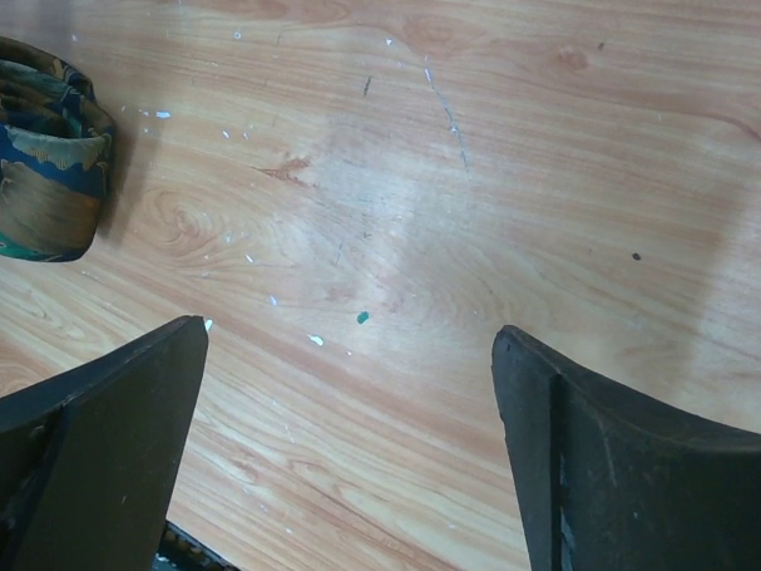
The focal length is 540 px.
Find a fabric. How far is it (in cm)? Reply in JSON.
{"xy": [1, 94], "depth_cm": 23.9}
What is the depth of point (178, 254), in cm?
25.6
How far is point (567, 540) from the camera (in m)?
0.092
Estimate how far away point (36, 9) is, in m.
0.275
